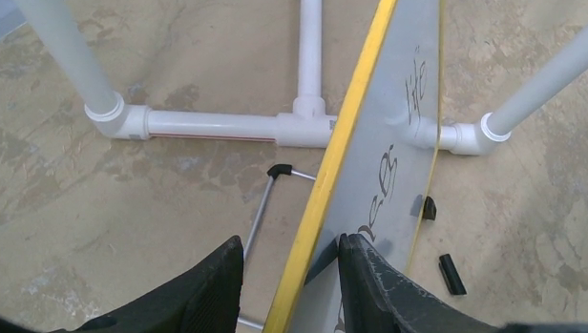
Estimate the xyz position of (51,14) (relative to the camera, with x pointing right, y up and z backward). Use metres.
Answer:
(-0.154, 0.096, -0.270)

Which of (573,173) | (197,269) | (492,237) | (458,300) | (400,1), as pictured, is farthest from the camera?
(573,173)

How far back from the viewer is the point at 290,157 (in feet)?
1.401

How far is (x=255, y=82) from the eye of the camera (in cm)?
45.7

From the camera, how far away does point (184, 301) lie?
87 mm

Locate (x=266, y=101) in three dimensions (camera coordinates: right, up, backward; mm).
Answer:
(-29, 70, -449)

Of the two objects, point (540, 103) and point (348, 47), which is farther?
point (348, 47)

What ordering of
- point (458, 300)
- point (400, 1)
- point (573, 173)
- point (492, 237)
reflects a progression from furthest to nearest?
1. point (573, 173)
2. point (492, 237)
3. point (458, 300)
4. point (400, 1)

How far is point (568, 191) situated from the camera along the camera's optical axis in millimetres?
440

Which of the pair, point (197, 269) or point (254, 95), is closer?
point (197, 269)

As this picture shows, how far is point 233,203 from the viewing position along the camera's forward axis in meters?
0.406

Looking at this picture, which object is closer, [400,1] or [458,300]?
[400,1]

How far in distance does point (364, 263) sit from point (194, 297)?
46 mm

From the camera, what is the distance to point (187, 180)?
1.347ft

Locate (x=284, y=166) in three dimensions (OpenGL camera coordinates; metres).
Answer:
(-0.009, 0.000, -0.421)

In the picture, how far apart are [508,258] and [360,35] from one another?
0.301m

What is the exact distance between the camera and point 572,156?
0.458 metres

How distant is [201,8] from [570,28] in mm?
481

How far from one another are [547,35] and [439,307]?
1.875 ft

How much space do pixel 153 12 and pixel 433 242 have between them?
1.313 ft

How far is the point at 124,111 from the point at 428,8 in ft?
0.943

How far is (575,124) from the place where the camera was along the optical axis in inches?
18.64

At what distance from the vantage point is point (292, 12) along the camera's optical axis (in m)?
0.497
